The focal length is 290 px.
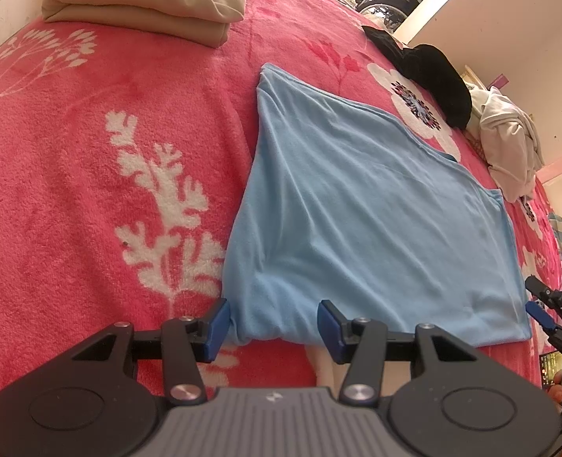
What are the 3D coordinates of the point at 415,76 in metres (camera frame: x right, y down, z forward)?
(0.317, -0.359, 0.581)

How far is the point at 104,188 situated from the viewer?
16.2cm

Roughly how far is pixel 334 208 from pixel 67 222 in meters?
0.191

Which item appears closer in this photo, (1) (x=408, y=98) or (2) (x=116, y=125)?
(2) (x=116, y=125)

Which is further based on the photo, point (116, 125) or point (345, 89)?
point (345, 89)

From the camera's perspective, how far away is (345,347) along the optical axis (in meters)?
0.095

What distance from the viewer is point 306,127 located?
0.881ft

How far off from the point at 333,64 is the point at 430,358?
0.444 m

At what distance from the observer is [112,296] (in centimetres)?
13.9

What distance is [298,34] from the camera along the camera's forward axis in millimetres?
413

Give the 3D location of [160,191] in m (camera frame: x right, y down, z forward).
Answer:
(-0.078, -0.024, 0.180)

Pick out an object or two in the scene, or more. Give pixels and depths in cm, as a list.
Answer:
- black garment (435, 74): 57.2 cm
- blue garment (377, 220): 25.0 cm
- pink floral blanket (73, 188): 14.9 cm

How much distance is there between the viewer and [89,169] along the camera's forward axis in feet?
0.528

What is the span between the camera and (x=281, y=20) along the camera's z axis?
0.416m

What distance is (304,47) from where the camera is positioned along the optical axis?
0.386 meters

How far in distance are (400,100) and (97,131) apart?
18.65 inches

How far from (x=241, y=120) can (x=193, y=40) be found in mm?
129

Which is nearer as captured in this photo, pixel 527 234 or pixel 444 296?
pixel 444 296
